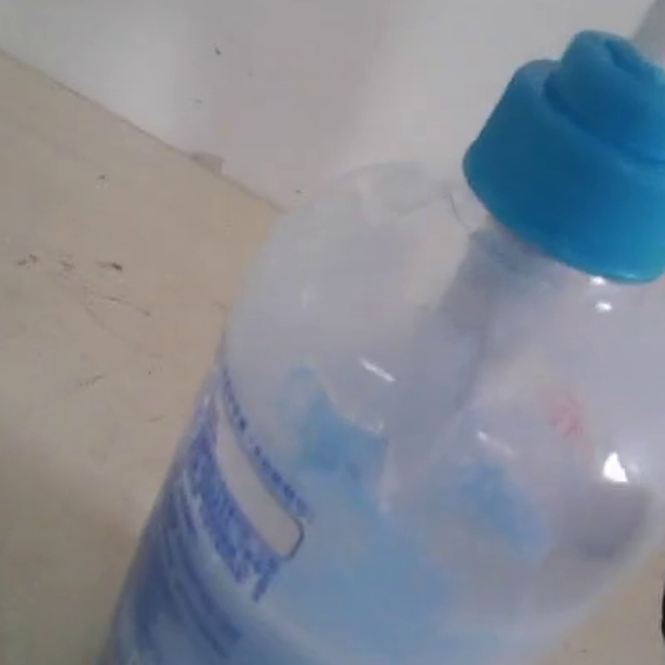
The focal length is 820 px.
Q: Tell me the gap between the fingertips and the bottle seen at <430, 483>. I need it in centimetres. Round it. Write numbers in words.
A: Two centimetres.
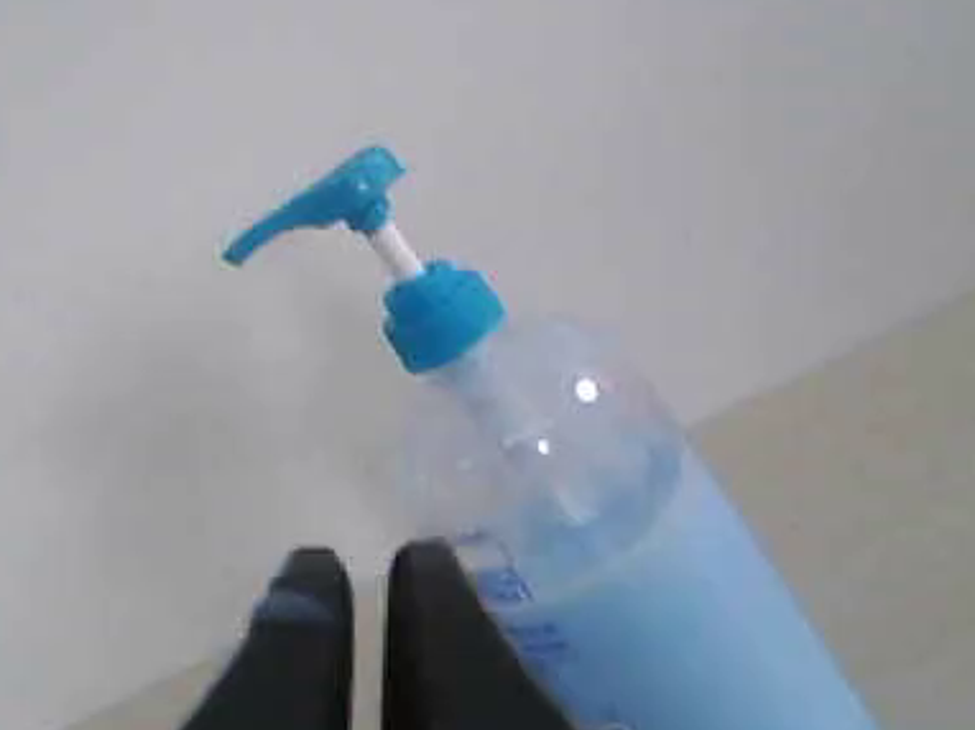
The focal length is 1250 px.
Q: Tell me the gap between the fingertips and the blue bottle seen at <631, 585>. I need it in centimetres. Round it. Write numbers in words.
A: Twenty-three centimetres.
